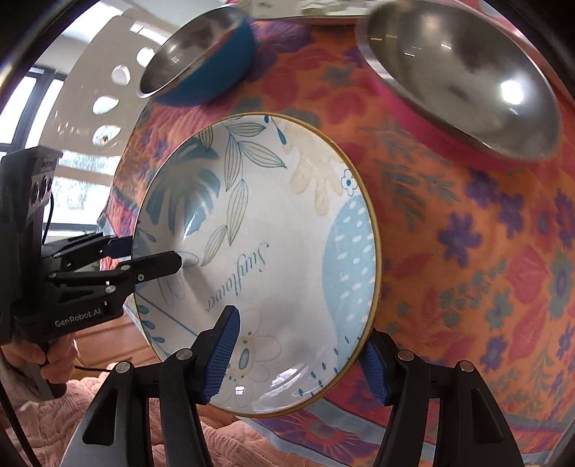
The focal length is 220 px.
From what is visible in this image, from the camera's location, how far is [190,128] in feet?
0.642

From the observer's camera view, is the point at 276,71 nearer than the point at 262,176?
No

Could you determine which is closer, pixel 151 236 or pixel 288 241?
pixel 288 241

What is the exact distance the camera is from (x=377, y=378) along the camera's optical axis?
6.5cm

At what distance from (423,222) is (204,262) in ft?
0.495

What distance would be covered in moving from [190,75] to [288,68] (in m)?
0.088

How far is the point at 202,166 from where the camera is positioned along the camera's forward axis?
0.451 ft

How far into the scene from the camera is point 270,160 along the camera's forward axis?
4.74 inches

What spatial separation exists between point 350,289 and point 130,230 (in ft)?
0.969

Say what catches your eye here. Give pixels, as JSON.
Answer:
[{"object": "white chair", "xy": [104, 104]}]

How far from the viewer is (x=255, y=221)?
0.430 feet

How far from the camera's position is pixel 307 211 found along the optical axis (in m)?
0.114

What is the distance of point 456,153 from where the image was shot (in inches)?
4.39

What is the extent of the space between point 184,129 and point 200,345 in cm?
22.9

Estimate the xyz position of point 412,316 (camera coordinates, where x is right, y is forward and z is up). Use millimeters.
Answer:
(77, 119, -39)

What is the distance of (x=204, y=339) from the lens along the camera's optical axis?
0.262 ft

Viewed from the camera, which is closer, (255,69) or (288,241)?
(288,241)

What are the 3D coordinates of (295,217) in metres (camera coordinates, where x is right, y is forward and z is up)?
(0.003, 0.119, 0.020)
